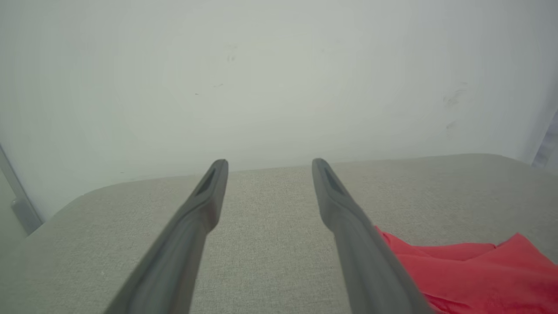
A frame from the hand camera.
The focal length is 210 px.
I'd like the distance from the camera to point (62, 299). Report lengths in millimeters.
224mm.
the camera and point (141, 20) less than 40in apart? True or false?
true
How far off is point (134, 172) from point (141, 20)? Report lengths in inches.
roughly 17.4in
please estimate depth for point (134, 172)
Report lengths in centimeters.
Estimated at 67.7cm.
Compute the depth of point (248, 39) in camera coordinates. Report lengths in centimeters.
Somewhere near 57.0cm.
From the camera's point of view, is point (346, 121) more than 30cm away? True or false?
true
